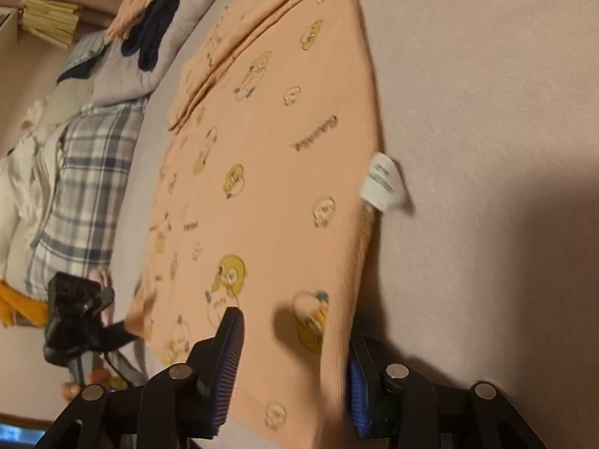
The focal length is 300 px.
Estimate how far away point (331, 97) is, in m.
0.11
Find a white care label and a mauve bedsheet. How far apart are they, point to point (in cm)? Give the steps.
White care label: pixel (383, 192), depth ≈ 8.1 cm
Mauve bedsheet: pixel (525, 104), depth ≈ 5.4 cm
Gap across the image ≈ 4.1 cm
Depth gap = 8.1 − 5.4 = 2.7 cm
Straight-line distance = √(gap across the image² + depth gap²) = √(4.1² + 2.7²) = 4.9 cm
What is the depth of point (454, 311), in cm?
6.7
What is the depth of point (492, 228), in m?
0.06
